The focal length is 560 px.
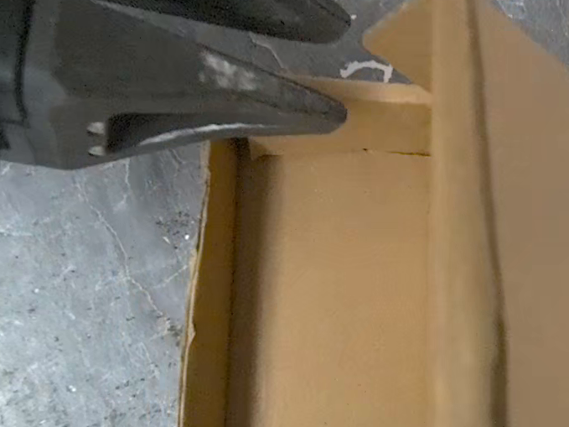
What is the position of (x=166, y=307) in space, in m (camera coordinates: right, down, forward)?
(-0.042, 0.035, 0.242)

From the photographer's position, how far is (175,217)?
9.67 inches

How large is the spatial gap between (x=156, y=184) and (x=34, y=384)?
8.0cm

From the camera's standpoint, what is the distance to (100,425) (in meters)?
0.237

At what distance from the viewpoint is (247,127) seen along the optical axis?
0.168 m

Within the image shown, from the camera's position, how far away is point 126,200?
0.246 m

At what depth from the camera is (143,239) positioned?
0.803 ft

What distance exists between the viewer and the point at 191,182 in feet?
0.812

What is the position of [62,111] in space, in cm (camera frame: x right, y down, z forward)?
(-4.3, -1.9, 13.5)

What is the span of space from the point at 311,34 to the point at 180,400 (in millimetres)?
121

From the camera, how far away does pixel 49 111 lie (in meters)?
0.134

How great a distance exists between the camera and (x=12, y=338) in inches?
9.47

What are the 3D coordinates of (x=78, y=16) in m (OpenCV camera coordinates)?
(-0.039, -0.037, 0.132)

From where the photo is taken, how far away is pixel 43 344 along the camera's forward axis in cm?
24.0
